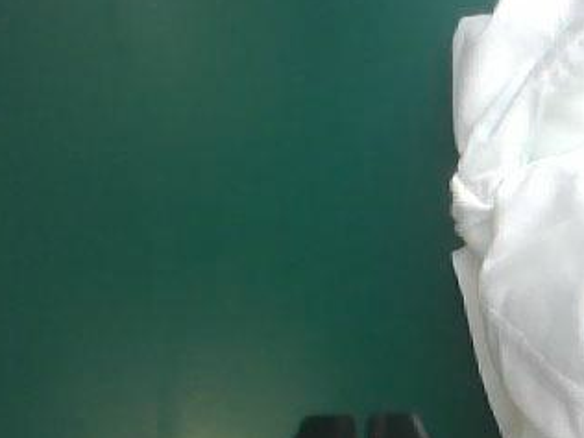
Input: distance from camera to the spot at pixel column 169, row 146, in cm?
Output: 38.3cm
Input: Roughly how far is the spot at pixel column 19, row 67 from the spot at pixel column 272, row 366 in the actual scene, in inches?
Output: 6.8in
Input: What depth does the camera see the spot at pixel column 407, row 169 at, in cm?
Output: 35.3cm
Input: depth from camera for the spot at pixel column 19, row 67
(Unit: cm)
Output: 40.9cm
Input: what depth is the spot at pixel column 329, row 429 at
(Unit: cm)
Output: 11.0cm
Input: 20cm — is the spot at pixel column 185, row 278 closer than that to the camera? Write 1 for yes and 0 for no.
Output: 0
